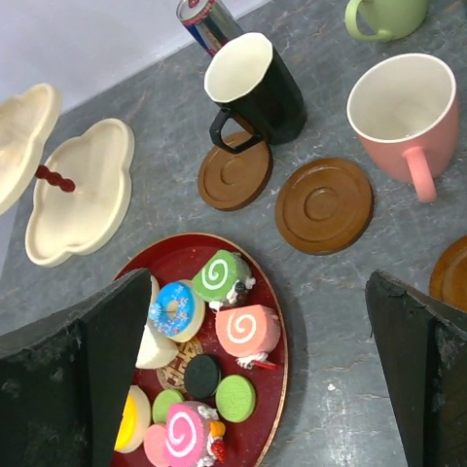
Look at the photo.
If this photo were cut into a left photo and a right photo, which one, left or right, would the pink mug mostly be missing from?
left
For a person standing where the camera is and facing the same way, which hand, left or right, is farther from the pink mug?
left
